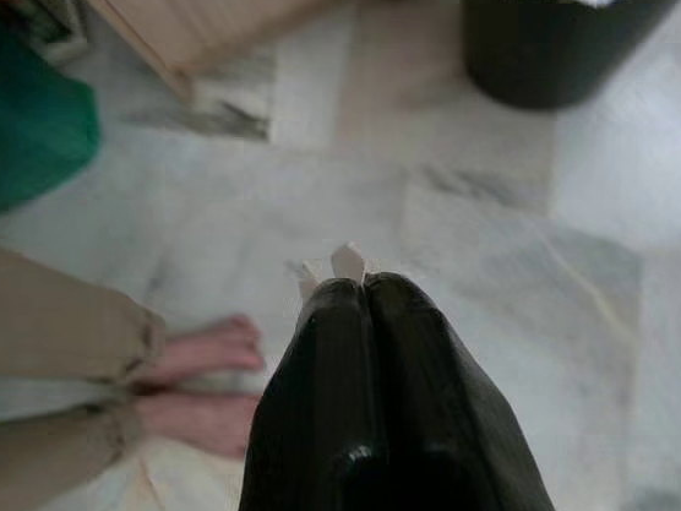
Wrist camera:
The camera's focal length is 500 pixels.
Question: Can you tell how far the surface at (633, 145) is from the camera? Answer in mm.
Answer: 742mm

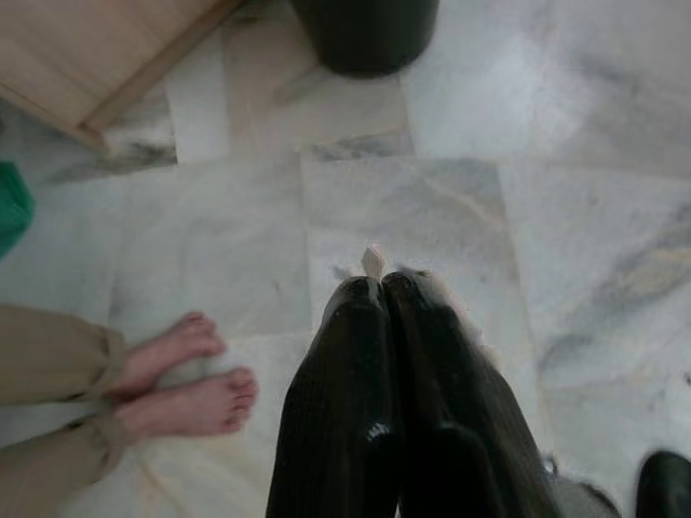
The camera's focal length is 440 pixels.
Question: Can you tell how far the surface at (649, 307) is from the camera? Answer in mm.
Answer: 641mm

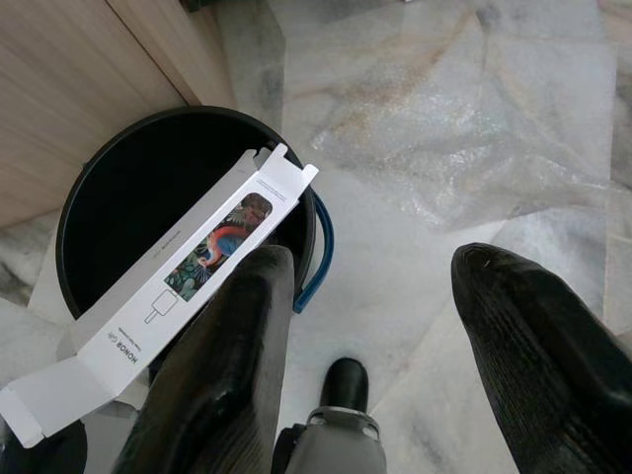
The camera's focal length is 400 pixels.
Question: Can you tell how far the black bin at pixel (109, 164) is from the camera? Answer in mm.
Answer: 500mm

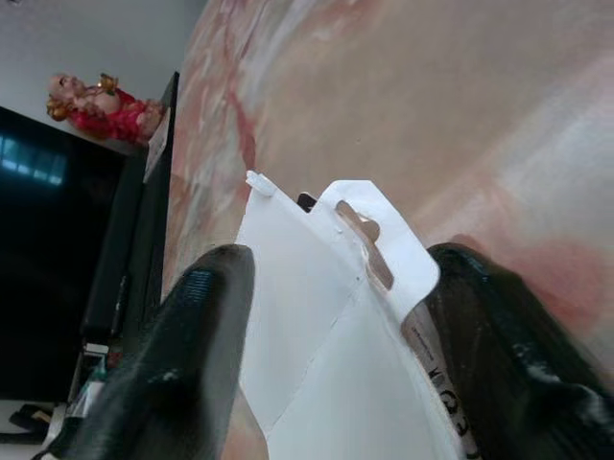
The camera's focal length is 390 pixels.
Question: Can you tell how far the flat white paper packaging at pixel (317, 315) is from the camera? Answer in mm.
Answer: 132mm

